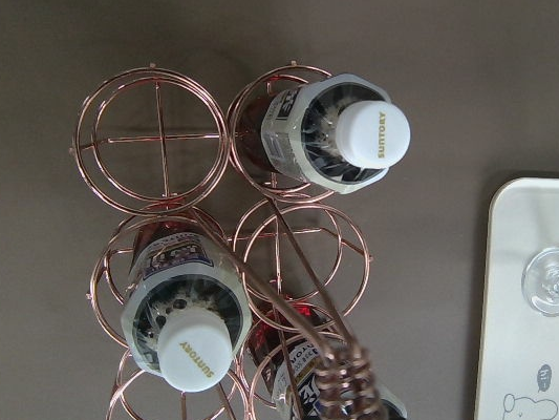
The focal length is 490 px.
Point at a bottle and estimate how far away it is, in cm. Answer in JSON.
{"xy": [335, 132], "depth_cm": 23.7}
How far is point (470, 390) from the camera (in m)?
0.484
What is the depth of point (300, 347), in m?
0.340
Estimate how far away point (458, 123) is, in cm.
46.2
